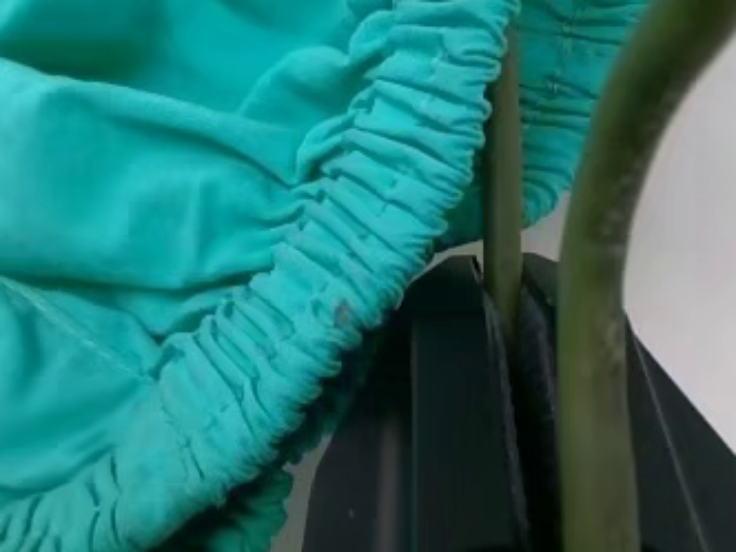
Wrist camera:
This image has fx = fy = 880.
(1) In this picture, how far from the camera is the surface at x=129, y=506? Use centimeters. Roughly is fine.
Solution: 7
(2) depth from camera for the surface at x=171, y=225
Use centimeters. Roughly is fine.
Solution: 9
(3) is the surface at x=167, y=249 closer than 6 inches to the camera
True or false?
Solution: true
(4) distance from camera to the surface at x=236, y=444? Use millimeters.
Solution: 73
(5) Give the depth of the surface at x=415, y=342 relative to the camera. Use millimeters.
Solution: 70
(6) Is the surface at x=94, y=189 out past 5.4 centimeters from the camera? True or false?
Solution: true
